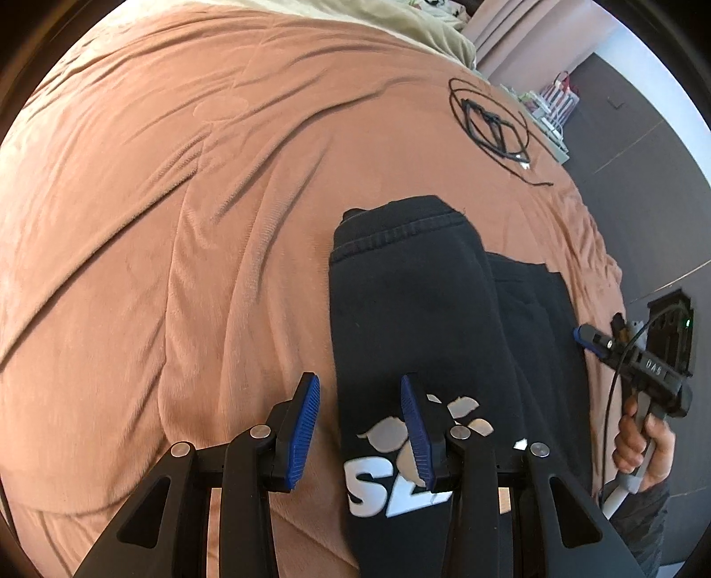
Question: distance from camera to the point at x=547, y=246?
Answer: 305 millimeters

Question: Tell me the distance from the camera to the point at x=150, y=371.
Answer: 106 millimeters

Question: I want to know how far the point at x=325, y=192 is from the point at x=150, y=371.
Answer: 160 millimeters

Question: What's the depth of the point at x=224, y=250 in this frame?
Answer: 143 millimeters

Question: Depth reading at the point at x=325, y=192?
Answer: 183 millimeters

Question: distance from camera to the point at x=240, y=370?
Answer: 124 millimeters

Question: whether the point at x=166, y=403 is farther from the viewer than the point at x=257, y=170
Answer: no

